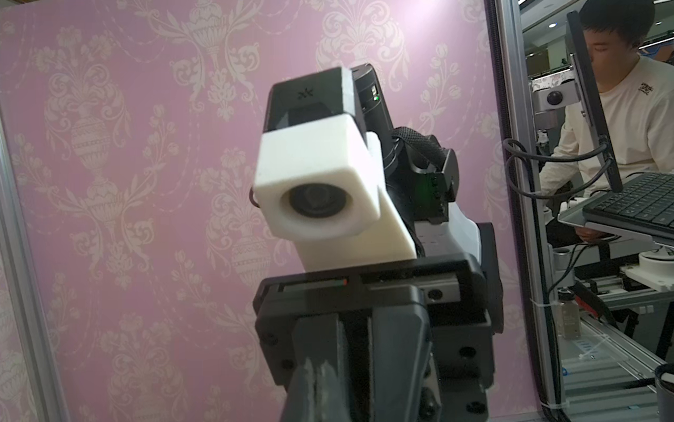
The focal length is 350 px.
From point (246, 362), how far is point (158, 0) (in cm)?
70.0

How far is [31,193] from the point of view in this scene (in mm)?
694

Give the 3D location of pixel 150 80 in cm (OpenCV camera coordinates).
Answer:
(-36.9, -24.0, 66.0)

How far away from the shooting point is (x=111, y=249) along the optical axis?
28.18 inches

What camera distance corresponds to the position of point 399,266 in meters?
0.165

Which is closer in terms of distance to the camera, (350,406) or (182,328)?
(350,406)

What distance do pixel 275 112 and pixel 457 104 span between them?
630 mm

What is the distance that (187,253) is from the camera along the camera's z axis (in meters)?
0.719

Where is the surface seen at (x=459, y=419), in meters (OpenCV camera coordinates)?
(0.053, 0.084, 0.167)

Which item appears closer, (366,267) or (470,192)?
(366,267)

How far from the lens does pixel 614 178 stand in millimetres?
478

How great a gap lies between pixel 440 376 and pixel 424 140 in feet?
0.529

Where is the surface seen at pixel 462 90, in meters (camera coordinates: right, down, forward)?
(0.233, -0.213, 0.666)

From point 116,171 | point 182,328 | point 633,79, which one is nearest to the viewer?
point 116,171

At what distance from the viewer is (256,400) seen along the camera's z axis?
770 millimetres

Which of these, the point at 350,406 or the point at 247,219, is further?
the point at 247,219

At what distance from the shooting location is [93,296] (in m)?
0.732

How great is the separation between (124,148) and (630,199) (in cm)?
91.6

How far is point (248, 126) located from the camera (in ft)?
2.219

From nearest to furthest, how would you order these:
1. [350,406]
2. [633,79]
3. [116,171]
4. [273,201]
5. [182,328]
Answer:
[273,201], [350,406], [116,171], [182,328], [633,79]

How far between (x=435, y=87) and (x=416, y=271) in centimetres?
57.7

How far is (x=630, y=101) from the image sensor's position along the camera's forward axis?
3.544ft

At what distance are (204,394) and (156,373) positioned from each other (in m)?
0.111
